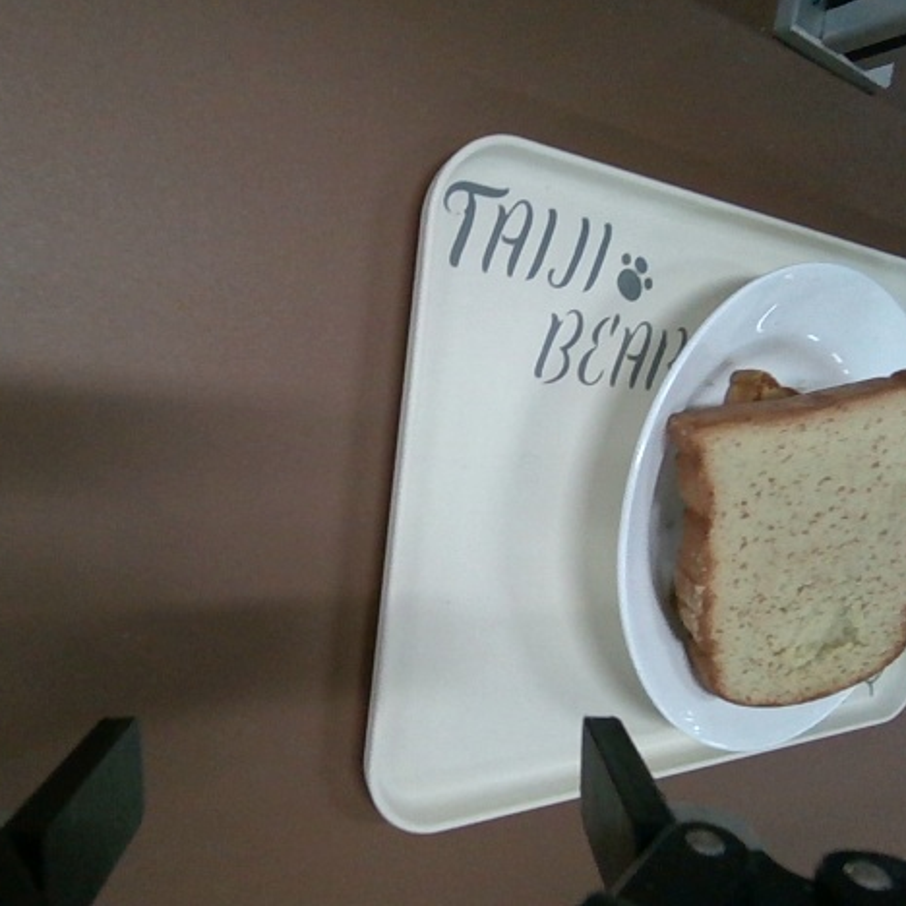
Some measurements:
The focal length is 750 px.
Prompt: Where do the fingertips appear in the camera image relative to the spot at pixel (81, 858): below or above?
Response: Above

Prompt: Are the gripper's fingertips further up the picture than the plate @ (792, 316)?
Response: No

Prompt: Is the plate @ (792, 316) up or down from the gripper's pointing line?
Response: Up

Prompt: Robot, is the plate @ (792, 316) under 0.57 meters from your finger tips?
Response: Yes

